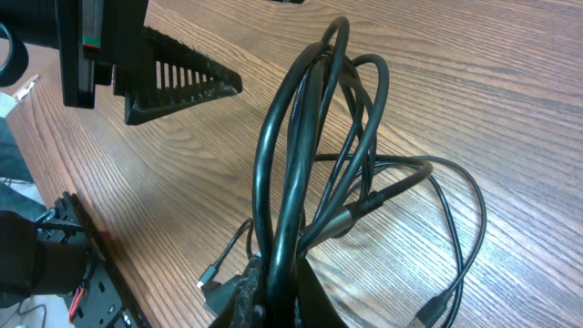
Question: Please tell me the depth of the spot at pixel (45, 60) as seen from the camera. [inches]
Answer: Depth: 28.3 in.

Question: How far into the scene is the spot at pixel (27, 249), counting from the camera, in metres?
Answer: Somewhere near 0.312 m.

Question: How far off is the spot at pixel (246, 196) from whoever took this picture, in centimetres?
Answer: It's 37.8 cm away.

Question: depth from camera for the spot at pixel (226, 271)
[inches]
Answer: I'd say 13.8 in.

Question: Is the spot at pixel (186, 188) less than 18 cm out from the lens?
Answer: no

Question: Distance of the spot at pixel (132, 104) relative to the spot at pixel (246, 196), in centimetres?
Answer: It's about 23.0 cm.

